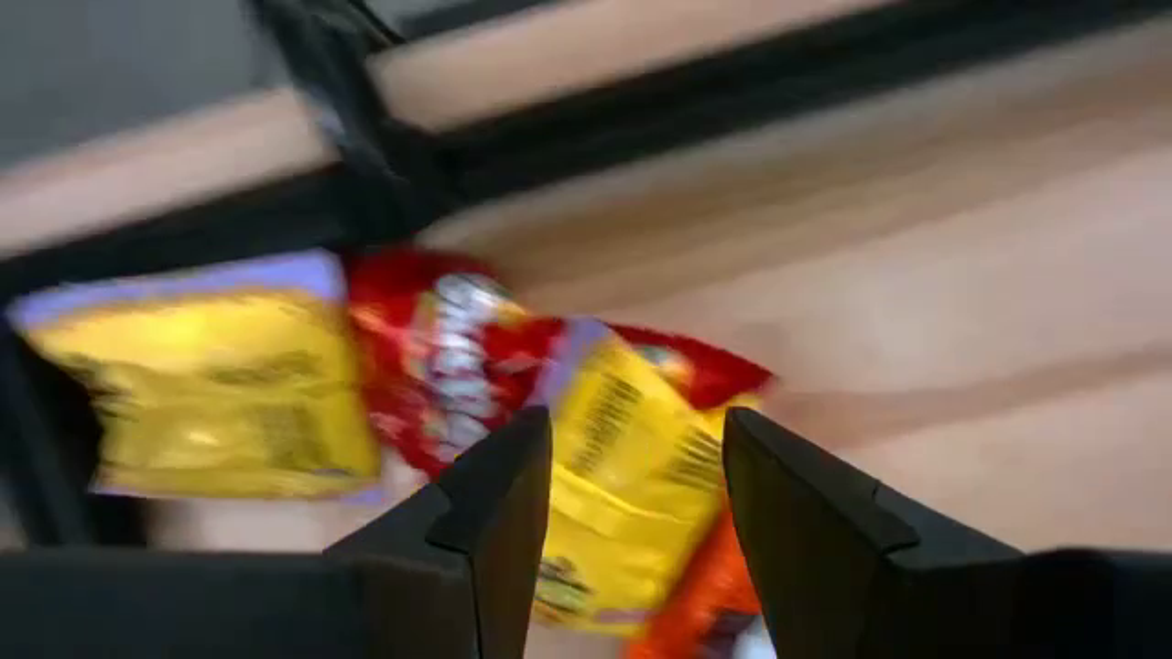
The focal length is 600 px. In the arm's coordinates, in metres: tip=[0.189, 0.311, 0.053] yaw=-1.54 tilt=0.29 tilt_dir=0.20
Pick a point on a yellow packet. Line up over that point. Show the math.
Yellow packet: at (630, 456)
Going straight down, the gripper lands at: (641, 415)
Error right in the picture ≈ -0.002 m
Error up in the picture ≈ -0.010 m
Picture right, in the arm's axes = (cos(yaw), sin(yaw)) = (cos(-1.54), sin(-1.54)) = (0.031, -1.000)
Picture up, in the arm's axes = (-sin(yaw), cos(yaw)) = (1.000, 0.031)
Move = error right · picture right + error up · picture up = -0.002 · (0.031, -1.000) + (-0.010) · (1.000, 0.031) = (-0.010, 0.002) m
New position = tip + move = (0.189, 0.311) + (-0.010, 0.002) = (0.179, 0.313) m
Length of the move = √((-0.010)² + 0.002²) = 0.010 m
Already lined up (within 0.02 m)? 0.010 < 0.02, so yes
